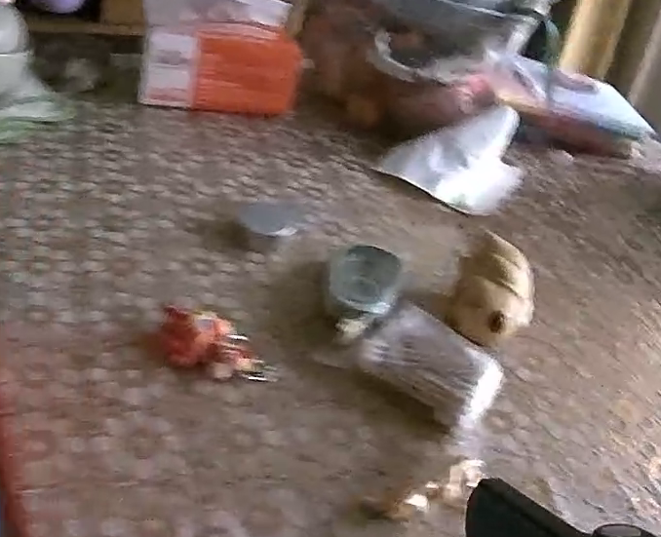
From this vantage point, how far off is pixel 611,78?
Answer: 180.7 centimeters
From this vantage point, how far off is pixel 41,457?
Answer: 30.0 centimeters
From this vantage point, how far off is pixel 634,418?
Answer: 42.4 centimeters
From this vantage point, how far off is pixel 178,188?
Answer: 50.8 centimeters
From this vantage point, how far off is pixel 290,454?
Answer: 33.9 centimeters
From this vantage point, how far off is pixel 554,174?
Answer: 69.1 centimeters
